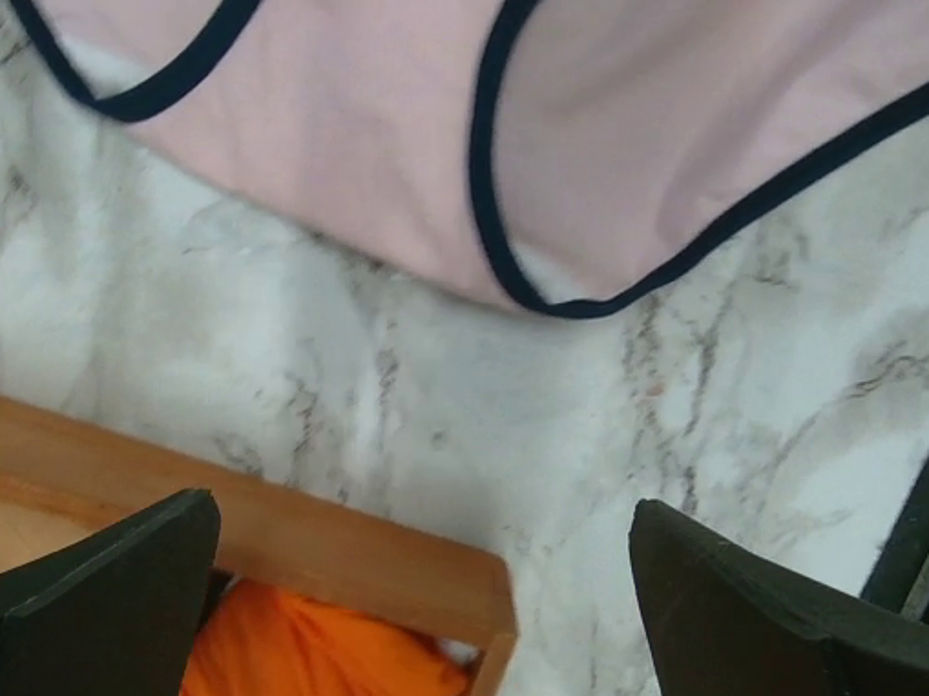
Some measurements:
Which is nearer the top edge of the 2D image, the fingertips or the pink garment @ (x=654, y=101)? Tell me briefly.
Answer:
The pink garment @ (x=654, y=101) is closer to the top edge than the fingertips.
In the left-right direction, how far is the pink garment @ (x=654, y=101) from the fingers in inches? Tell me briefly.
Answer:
Best guess: 2.5 in right.
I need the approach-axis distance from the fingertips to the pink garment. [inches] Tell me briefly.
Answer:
About 4.5 in along the axis.
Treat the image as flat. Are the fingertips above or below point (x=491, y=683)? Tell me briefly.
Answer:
In the image, the fingertips are above point (x=491, y=683).
